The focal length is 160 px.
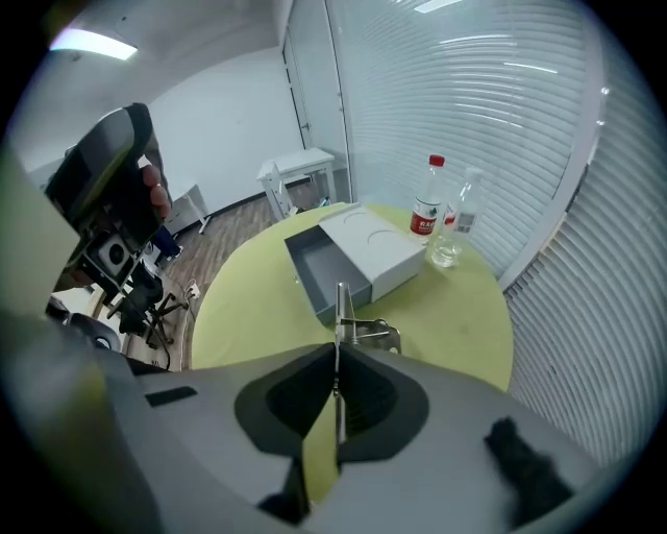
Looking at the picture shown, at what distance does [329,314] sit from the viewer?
280 millimetres

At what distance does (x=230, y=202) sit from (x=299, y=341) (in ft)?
11.50

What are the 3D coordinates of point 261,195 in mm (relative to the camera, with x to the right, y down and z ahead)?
(-1522, -1424, 2869)

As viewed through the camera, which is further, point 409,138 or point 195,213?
point 195,213

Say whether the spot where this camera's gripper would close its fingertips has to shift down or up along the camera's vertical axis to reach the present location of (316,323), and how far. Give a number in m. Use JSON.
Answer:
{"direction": "down", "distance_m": 0.069}

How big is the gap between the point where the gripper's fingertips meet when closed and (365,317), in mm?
221

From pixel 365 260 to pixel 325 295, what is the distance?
0.400 feet

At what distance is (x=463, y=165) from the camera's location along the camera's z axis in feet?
1.10

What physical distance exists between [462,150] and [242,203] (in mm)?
3522

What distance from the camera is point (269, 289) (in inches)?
15.36

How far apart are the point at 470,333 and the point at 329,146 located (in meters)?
1.66

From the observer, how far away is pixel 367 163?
0.86 m

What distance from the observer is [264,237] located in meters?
0.55

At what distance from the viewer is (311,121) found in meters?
1.44

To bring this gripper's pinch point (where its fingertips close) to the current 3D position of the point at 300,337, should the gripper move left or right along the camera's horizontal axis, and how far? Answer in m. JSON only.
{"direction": "left", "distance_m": 0.064}

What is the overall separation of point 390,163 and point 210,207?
11.496 ft

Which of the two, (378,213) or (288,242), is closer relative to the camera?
(288,242)

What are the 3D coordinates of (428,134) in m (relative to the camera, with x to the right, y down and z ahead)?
(0.313, -0.442, 0.388)

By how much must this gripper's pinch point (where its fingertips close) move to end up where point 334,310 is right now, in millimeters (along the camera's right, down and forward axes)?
(4, 28, 171)

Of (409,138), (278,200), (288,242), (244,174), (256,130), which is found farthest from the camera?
(244,174)

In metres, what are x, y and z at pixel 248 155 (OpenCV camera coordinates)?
(-1.567, -1.969, 2.270)

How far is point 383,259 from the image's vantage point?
30.1 cm

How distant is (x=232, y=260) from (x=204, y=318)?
0.722ft

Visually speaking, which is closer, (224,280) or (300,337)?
(300,337)

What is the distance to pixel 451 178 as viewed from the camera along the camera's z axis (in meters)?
0.40

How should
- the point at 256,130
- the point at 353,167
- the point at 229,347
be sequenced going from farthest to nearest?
the point at 256,130, the point at 353,167, the point at 229,347

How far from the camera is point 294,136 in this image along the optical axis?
2280 millimetres
